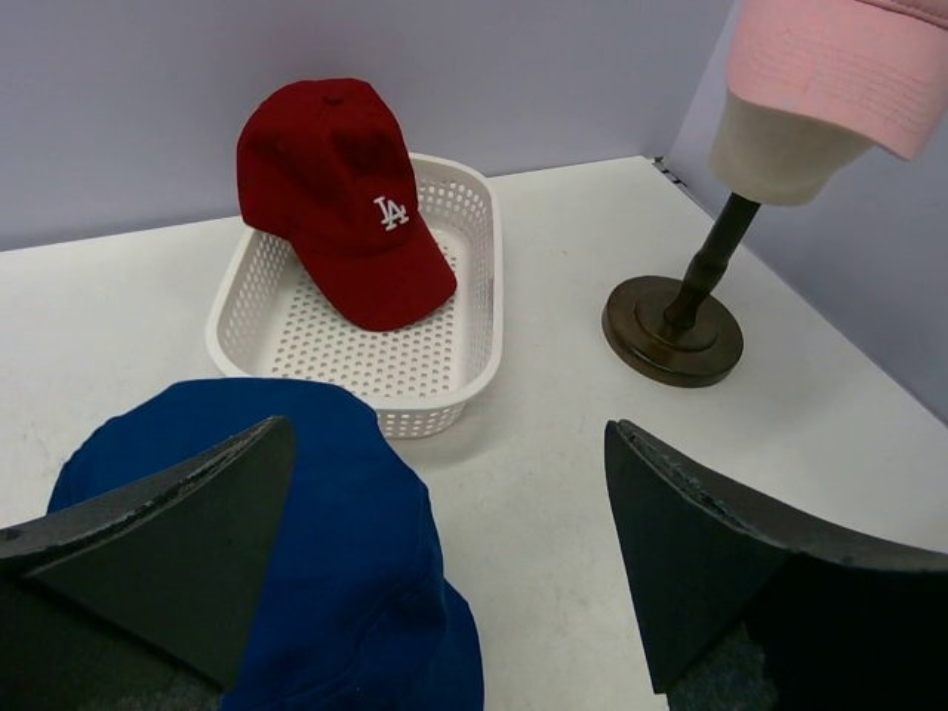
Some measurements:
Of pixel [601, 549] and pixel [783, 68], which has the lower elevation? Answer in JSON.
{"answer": "pixel [601, 549]"}
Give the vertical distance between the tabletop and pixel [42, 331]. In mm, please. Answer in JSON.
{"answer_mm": 0}
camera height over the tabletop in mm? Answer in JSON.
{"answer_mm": 442}
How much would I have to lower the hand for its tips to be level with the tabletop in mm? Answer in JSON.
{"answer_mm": 318}
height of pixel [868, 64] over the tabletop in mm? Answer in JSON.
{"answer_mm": 339}
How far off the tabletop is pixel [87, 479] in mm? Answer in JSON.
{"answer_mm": 228}
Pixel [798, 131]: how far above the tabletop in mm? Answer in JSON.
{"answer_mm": 285}
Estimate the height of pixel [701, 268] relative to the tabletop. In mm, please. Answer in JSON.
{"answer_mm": 102}
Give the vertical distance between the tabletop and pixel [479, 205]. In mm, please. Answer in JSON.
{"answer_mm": 63}
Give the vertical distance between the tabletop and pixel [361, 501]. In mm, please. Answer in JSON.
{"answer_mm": 228}
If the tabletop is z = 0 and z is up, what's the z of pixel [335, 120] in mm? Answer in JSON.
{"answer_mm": 176}
